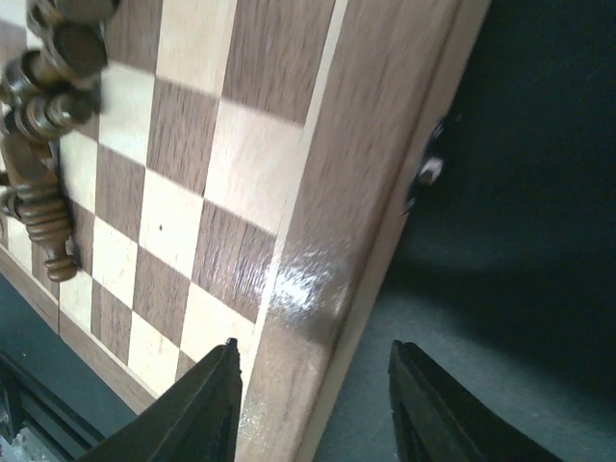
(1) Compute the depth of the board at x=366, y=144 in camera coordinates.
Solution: approx. 0.088 metres
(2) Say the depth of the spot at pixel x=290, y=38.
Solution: approx. 0.096 metres
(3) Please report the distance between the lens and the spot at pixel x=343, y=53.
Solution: approx. 0.087 metres
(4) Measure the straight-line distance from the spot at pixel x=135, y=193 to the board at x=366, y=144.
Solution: approx. 0.106 metres
